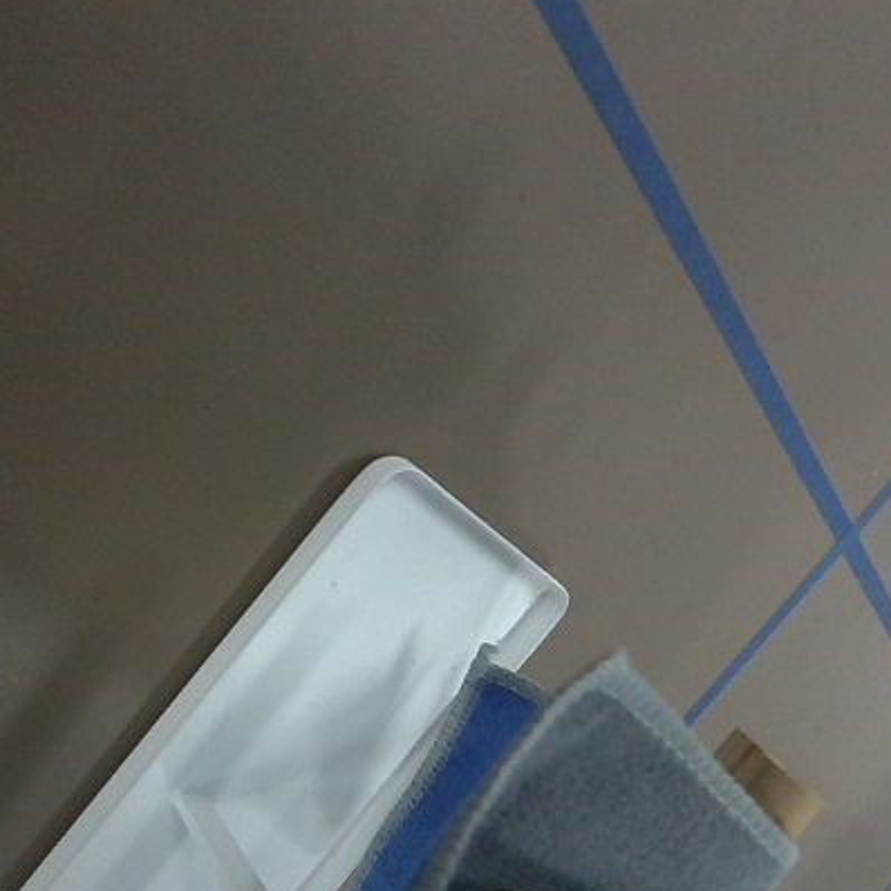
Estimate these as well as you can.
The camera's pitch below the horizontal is 45°.
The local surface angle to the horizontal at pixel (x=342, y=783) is 1°.
